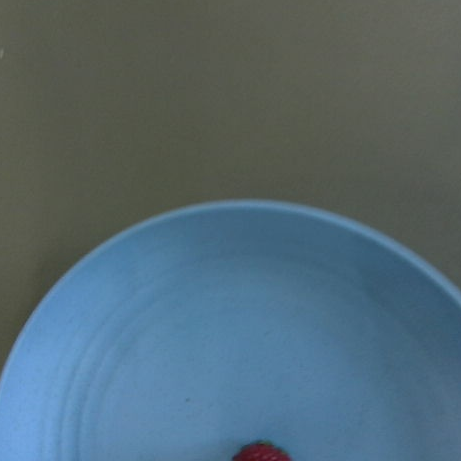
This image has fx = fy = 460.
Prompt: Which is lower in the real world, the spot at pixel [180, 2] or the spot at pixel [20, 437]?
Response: The spot at pixel [180, 2].

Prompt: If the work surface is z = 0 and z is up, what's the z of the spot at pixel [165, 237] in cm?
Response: 2.1 centimeters.

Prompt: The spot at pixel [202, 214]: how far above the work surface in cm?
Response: 2.4 centimeters.

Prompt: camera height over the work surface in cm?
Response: 20.8 centimeters.

